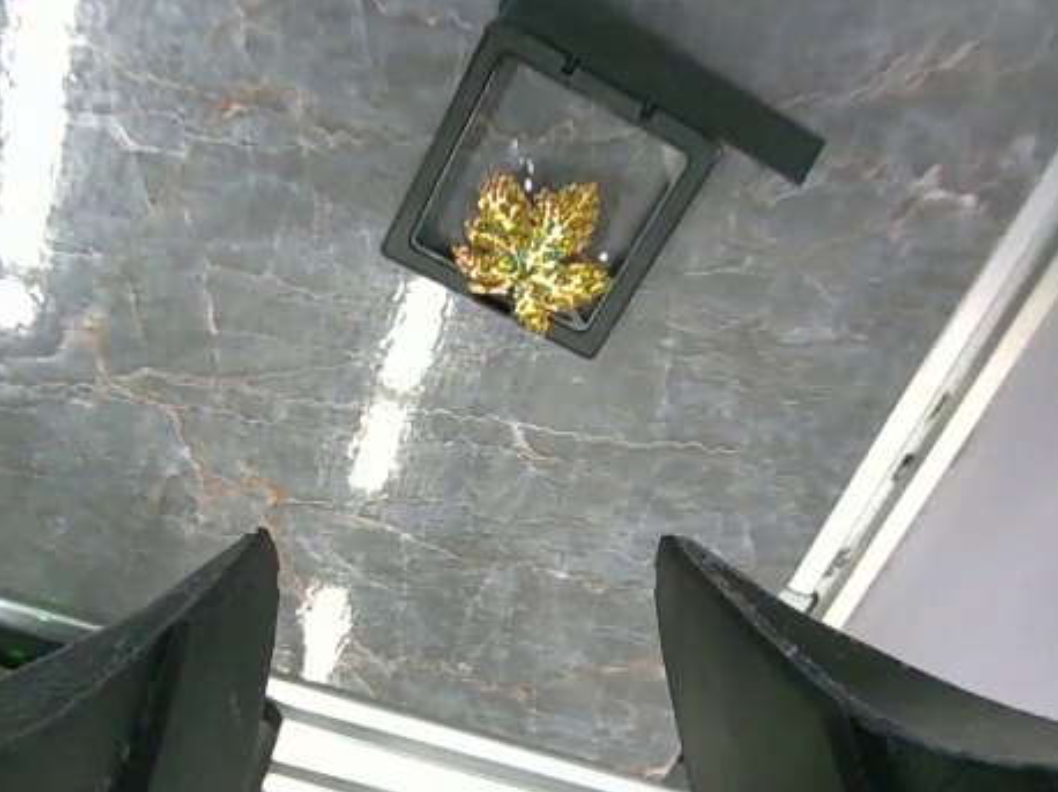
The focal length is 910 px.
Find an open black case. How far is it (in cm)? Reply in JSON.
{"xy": [661, 75], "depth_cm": 23.4}
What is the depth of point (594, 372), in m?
0.28
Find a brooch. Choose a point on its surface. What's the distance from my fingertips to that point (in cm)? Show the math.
Where the fingertips would meet: at (464, 569), depth ≈ 14.9 cm
Brooch: at (532, 250), depth ≈ 24.7 cm
Ahead = object depth - fingertip depth = 24.7 - 14.9 = 9.8 cm
Right of the fingertips ≈ 1.7 cm
Down from the fingertips ≈ -7.3 cm
Straight-line distance = √(ahead² + right² + down²) = √(9.8² + 1.7² + (-7.3)²) = 12.3 cm
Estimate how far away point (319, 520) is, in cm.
30.3
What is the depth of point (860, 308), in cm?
26.5
